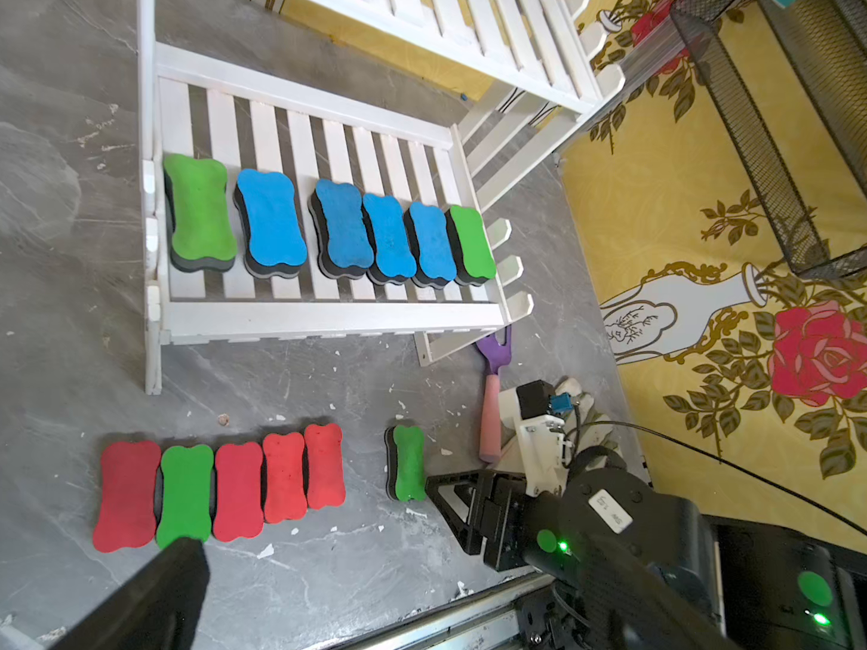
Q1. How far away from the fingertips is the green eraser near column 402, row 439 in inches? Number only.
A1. 13.1

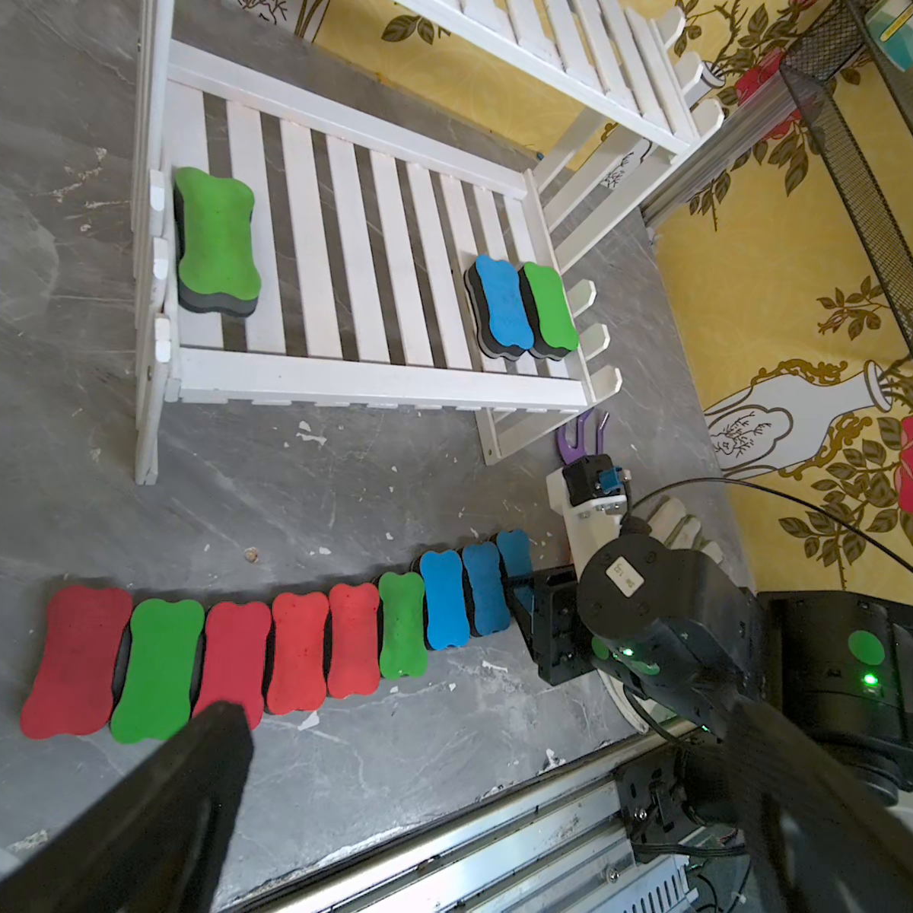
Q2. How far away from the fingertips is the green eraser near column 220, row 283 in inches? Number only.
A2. 9.3

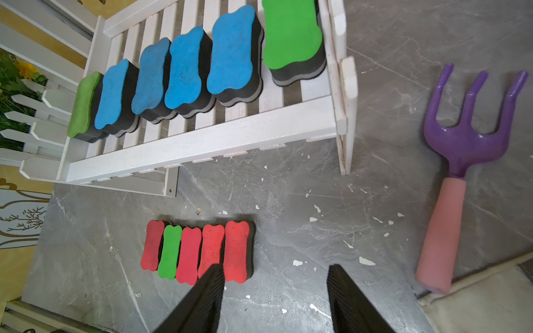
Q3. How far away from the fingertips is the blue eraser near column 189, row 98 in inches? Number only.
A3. 5.2

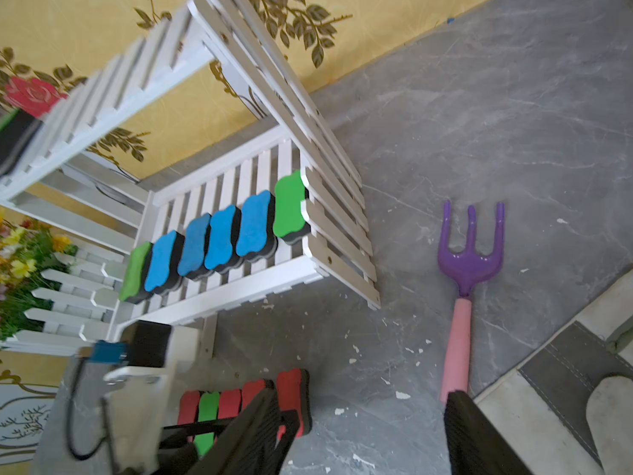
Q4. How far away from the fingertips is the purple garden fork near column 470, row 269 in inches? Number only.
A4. 10.7

